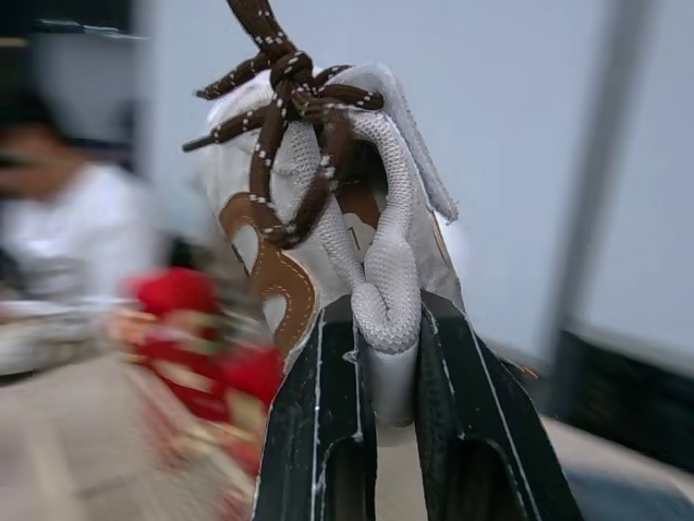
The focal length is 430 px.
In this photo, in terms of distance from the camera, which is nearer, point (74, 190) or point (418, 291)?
point (418, 291)

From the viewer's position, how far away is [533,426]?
6.2cm

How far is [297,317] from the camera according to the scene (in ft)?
0.368

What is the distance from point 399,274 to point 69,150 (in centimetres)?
103.9

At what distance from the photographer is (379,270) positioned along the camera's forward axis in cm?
8.4

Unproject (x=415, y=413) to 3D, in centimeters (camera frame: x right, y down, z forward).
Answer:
(1.3, 3.0, 8.2)

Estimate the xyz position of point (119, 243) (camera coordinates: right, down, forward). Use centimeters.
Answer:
(-47.8, -3.5, 88.7)

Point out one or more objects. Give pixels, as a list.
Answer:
- grey shoe [379,218]

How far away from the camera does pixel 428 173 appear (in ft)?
0.356

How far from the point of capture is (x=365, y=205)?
107mm

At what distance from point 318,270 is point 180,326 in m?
0.246

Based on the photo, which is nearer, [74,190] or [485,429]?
[485,429]

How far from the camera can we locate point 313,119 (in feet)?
0.325

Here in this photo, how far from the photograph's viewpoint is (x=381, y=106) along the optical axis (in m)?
0.099

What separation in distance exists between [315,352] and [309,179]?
45mm

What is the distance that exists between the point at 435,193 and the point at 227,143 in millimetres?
60

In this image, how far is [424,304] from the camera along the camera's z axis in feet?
0.274

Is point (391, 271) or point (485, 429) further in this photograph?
point (391, 271)
